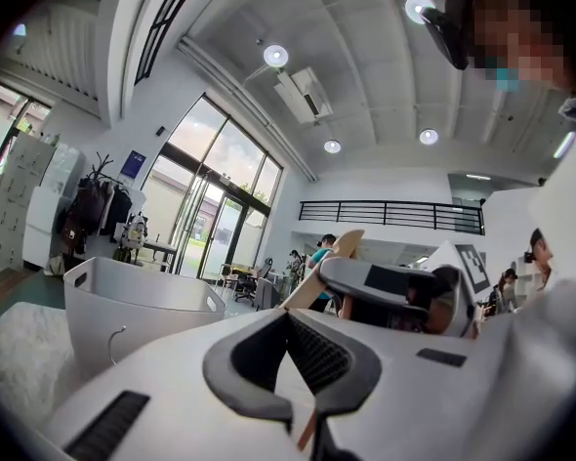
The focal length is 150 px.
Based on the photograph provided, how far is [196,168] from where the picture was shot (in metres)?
2.892

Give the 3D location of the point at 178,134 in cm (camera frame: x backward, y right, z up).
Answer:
(-242.5, -235.4, 212.0)

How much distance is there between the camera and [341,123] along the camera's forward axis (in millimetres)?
4277

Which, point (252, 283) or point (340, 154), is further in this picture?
point (340, 154)

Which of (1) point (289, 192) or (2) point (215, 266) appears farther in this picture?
(1) point (289, 192)

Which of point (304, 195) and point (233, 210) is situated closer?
point (233, 210)

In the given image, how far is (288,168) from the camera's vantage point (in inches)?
203.66

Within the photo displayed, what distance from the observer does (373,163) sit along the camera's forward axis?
4.725m

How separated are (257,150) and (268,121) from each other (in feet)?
3.285

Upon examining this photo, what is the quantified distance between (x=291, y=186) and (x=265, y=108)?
271.3 cm

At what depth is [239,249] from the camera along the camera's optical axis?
4.087 metres

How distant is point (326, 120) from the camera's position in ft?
14.158

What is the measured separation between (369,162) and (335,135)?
5.225 ft

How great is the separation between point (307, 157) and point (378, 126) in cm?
291.8

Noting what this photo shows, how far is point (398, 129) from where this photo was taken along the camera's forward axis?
12.523 feet

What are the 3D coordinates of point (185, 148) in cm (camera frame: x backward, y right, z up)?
(-261.8, -224.5, 182.3)

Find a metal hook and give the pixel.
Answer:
(109, 341)

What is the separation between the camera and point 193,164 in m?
2.820
